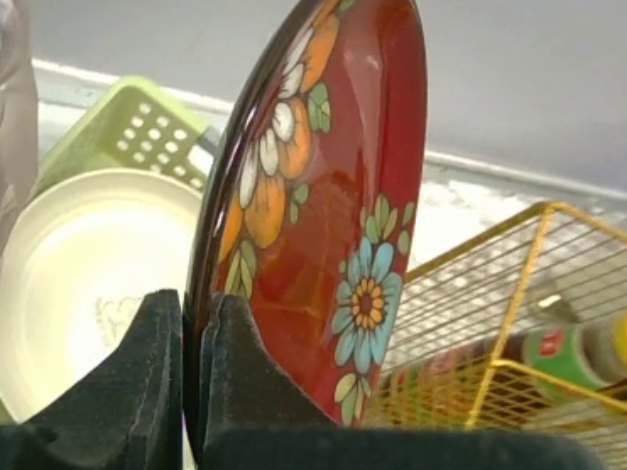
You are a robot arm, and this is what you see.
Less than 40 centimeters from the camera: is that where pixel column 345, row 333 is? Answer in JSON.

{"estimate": true}

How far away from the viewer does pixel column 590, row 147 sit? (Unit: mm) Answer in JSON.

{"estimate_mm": 720}

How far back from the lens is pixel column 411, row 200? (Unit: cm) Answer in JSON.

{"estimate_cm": 24.5}

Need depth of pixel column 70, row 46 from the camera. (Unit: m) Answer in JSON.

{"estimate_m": 0.478}

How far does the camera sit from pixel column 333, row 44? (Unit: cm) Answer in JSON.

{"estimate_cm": 17.7}

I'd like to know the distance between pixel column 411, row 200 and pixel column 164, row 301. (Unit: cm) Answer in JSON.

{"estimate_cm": 13.4}

